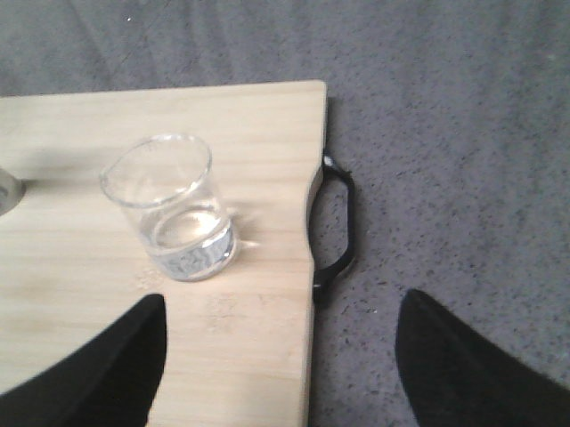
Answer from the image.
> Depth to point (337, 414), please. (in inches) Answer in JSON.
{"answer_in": 7.2}
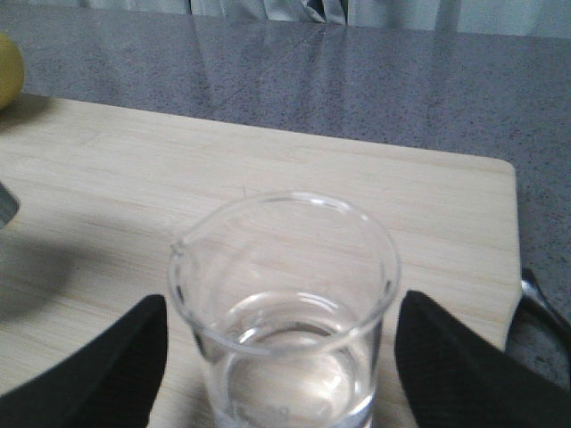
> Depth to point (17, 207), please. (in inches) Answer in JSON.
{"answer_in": 6.3}
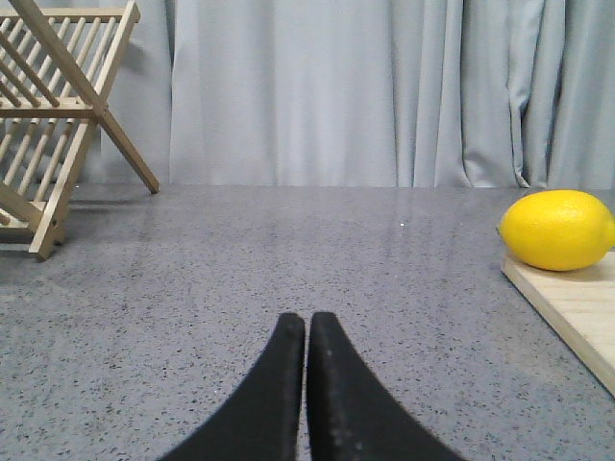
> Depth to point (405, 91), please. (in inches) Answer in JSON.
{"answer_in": 29.4}
